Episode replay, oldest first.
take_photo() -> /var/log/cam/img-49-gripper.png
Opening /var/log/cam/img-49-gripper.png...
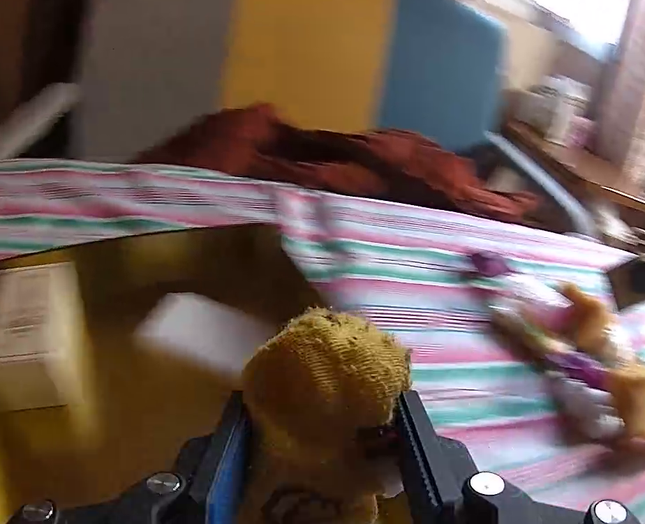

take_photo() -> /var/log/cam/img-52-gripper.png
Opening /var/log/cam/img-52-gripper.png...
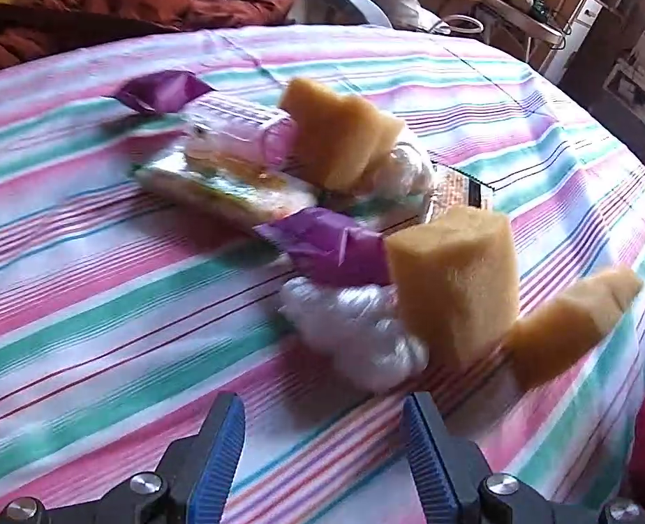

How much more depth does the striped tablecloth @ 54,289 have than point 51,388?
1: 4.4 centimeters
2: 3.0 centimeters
2: 3.0 centimeters
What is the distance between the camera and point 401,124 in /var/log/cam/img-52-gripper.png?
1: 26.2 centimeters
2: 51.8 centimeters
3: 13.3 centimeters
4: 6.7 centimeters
1: 26.2 centimeters
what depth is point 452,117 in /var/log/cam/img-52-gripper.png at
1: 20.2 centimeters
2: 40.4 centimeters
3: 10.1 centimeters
2: 40.4 centimeters
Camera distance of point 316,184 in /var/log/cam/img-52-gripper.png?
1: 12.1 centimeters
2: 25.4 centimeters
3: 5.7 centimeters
2: 25.4 centimeters
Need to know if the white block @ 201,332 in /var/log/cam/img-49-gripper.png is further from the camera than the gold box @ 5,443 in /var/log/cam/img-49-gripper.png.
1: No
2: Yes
2: Yes
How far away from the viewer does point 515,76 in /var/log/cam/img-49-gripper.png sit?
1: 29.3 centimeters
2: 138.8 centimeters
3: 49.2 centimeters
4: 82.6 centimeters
2: 138.8 centimeters
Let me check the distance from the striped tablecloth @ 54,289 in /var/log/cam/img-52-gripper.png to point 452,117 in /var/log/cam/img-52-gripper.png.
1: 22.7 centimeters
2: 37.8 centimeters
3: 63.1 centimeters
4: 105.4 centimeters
2: 37.8 centimeters
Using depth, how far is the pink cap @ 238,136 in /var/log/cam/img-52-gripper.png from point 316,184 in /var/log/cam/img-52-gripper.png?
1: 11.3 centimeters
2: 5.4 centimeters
2: 5.4 centimeters
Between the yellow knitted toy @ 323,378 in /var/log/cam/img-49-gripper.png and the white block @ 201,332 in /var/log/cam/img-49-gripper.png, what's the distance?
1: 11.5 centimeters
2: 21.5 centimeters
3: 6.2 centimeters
2: 21.5 centimeters
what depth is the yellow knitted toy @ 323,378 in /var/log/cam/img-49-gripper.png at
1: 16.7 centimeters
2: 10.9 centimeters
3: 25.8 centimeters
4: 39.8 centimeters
2: 10.9 centimeters
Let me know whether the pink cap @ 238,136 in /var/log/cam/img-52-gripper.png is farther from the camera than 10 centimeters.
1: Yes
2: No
1: Yes
